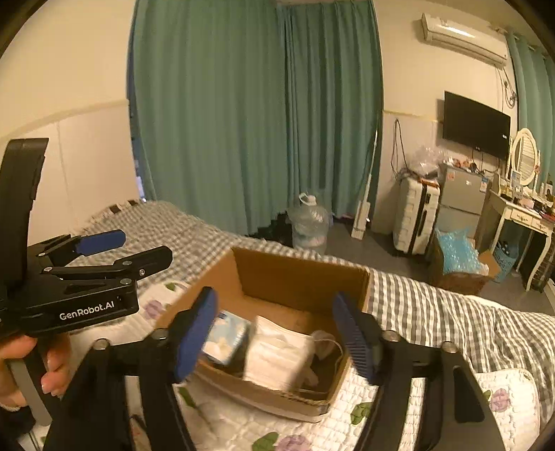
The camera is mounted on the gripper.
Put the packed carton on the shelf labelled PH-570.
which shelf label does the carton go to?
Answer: It goes to the shelf labelled PH-570.
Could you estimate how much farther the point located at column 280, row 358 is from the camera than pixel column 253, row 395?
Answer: around 50 mm
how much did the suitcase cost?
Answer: Can't tell from a photo.
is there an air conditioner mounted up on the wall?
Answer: Yes, there's a white one high on the wall at the right.
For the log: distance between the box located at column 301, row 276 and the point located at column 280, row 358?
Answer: around 130 mm
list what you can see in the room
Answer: I can see a cardboard box with packs in it, a bed with patterned bedding, green curtains, a suitcase, a large clear water jug, a dark screen, a wall air conditioner, a round mirror on a white table, and a black gripper with a hand at the left.
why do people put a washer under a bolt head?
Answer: It spreads the clamping load over a wider area and protects the surface.
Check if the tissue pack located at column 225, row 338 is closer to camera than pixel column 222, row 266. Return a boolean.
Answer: true
